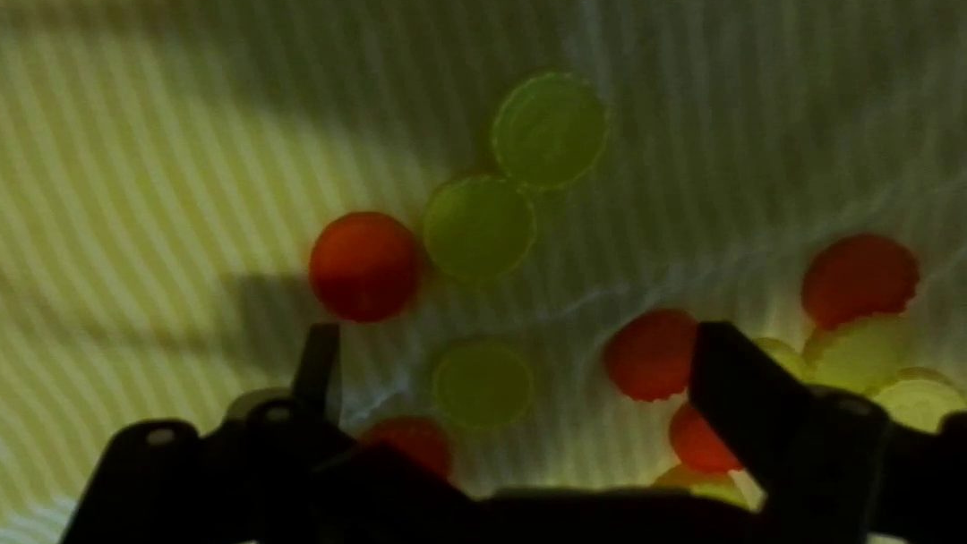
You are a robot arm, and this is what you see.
(1) Let me know the depth of the red chip seen at (653, 353). Roughly is fine. Tell me briefly.
Solution: Roughly 201 millimeters.
(2) To pick up the yellow chip seen at (484, 383), how wide is it across? Roughly is fine. Tell me briefly.
Solution: About 31 millimeters.
(3) What's the distance between the red chip seen at (653, 353) and the yellow chip seen at (484, 383)? Roughly is fine. Tell me briefly.
Solution: roughly 52 millimeters
